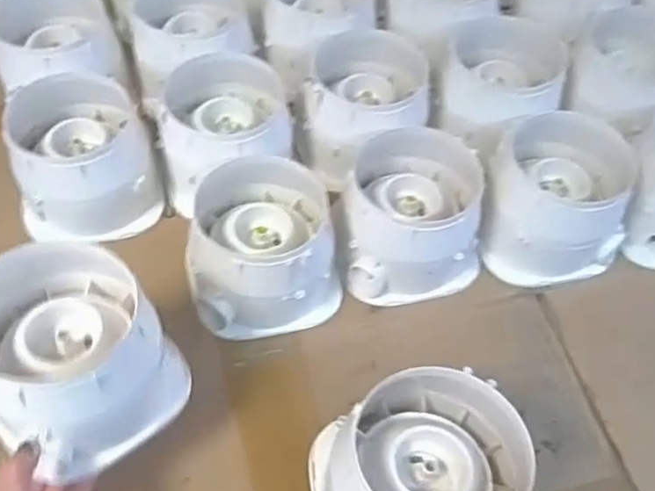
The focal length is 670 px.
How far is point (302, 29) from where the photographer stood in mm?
777

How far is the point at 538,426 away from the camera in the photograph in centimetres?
57.2

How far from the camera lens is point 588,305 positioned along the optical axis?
3.247 ft

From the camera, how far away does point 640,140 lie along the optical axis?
0.668m

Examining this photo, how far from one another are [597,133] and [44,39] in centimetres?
57.8

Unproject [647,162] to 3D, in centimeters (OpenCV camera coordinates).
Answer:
(29.9, -7.3, 66.2)

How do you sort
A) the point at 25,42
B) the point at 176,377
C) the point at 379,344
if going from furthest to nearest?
the point at 25,42 > the point at 379,344 > the point at 176,377

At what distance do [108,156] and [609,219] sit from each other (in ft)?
1.501

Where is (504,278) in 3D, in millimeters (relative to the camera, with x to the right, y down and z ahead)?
(172, 36, 668)

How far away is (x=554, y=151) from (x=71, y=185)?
1.540 ft

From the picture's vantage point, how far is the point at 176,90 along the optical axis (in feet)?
2.286

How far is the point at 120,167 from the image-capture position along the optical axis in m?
0.624

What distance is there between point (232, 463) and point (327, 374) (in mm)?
120

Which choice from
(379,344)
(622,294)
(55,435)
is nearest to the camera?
(55,435)

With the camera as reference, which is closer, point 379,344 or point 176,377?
point 176,377

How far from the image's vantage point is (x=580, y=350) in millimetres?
998

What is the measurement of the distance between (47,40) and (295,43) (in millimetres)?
265

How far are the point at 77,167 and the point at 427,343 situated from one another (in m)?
0.348

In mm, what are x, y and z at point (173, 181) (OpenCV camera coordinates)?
(-155, -60, 687)

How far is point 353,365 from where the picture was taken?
60.0cm

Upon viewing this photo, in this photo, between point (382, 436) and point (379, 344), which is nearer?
point (382, 436)

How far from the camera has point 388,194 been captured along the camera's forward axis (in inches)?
25.30

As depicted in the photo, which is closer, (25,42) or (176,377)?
(176,377)
